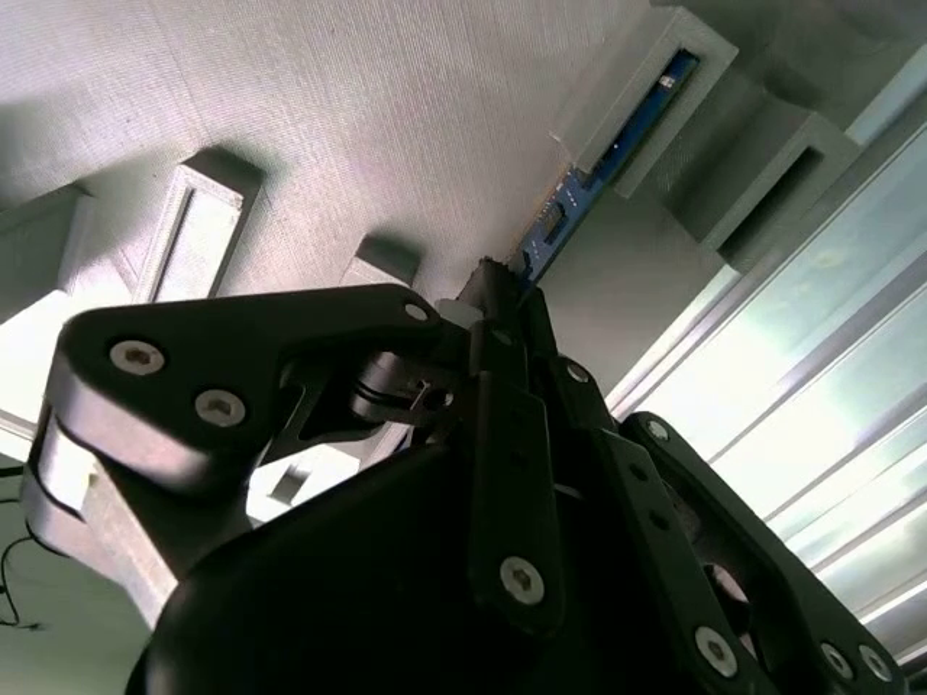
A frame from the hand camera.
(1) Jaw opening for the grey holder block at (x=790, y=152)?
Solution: 2.3 cm.
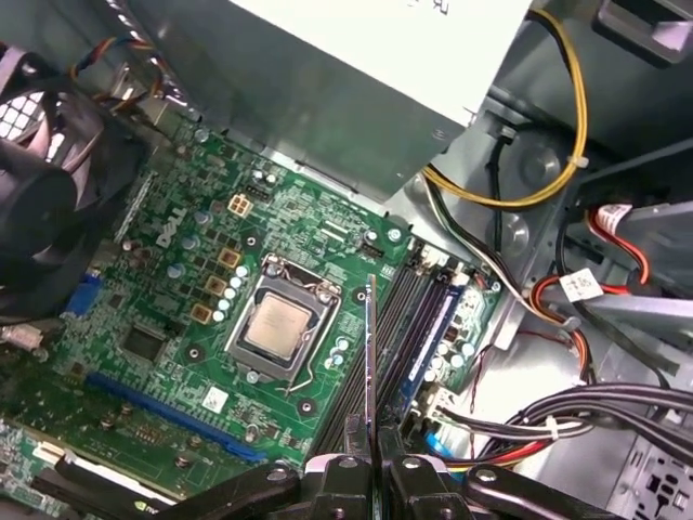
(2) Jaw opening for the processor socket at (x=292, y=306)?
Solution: 4.9 cm.
